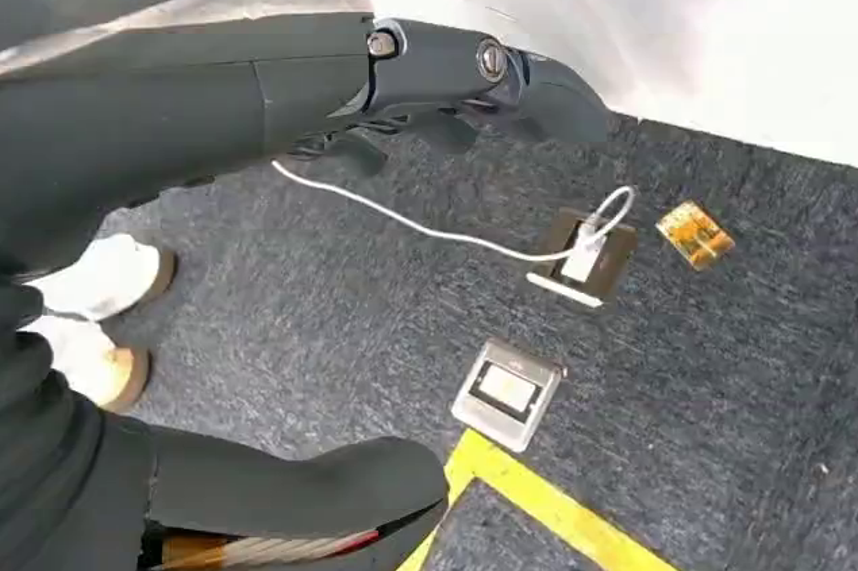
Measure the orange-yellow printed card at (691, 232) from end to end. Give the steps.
Actual size ≈ 6.7 cm
Opposite edges: (672, 212), (717, 258)
Size in the image = √((717 − 672)² + (258 − 212)²) = 64 px
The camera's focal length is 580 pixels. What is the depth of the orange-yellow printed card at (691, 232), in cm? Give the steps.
Distance from the camera = focal length × actual size / size in the image = 580 × 6.7 / 64 = 60.7 cm
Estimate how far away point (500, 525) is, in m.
0.572
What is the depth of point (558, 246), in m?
0.655
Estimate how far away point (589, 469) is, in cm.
55.7
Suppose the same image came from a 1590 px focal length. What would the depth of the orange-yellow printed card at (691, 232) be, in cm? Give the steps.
Distance from the camera = focal length × actual size / size in the image = 1590 × 6.7 / 64 = 166.5 cm
